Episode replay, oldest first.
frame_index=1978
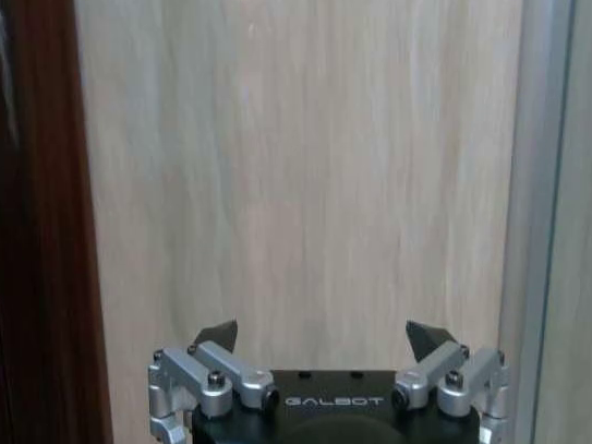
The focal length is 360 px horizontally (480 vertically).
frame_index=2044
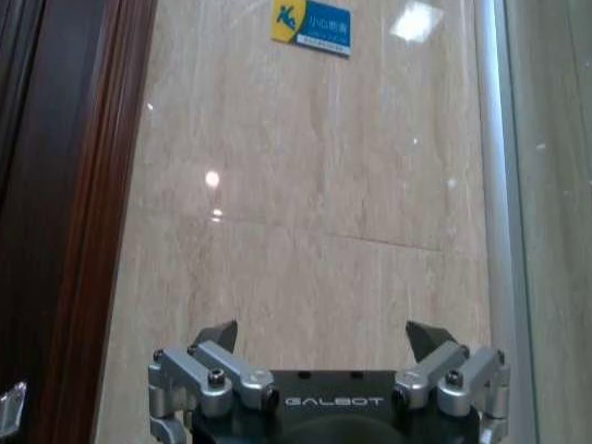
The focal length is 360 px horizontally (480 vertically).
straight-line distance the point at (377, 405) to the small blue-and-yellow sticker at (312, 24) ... 47.8cm
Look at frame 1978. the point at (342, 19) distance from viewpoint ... 38.1cm
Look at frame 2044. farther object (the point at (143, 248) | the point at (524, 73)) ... The point at (524, 73)
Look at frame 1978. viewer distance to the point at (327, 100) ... 39.3cm
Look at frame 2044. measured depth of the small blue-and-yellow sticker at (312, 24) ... 52.3cm
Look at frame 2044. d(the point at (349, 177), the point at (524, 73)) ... 30.5cm
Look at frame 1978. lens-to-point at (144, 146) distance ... 40.4cm
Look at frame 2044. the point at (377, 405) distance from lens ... 13.1cm
